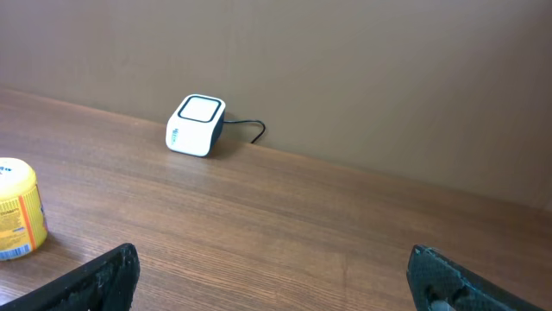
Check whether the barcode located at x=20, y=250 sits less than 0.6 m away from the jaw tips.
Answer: Yes
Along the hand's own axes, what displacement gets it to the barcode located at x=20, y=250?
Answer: 0.255 m to the left, then 0.132 m down, then 0.140 m forward
